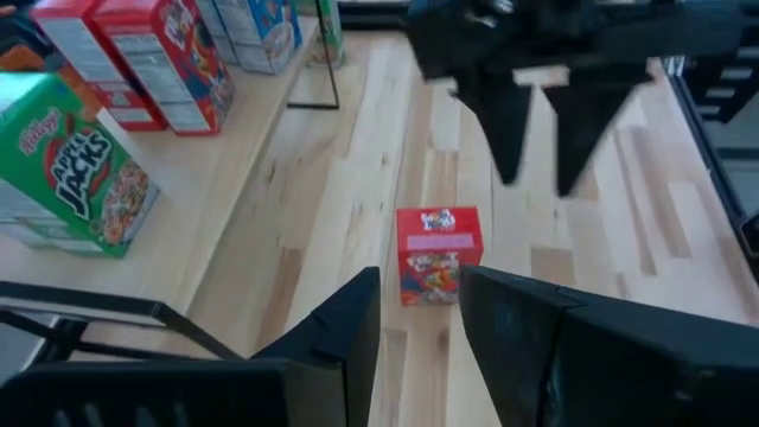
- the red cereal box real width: 7 cm.
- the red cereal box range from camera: 33 cm.
